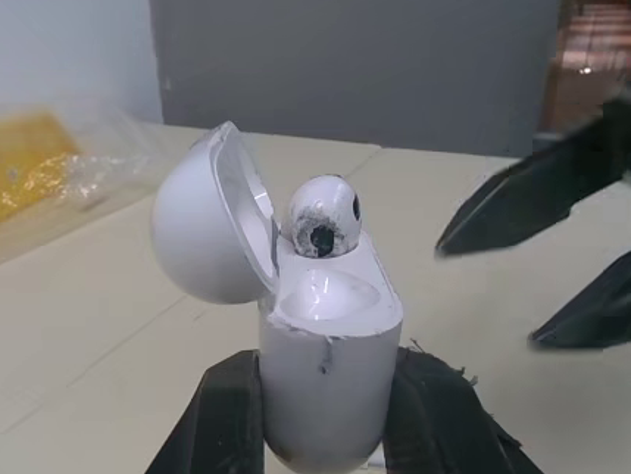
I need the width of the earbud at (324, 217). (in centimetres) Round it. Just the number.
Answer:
1
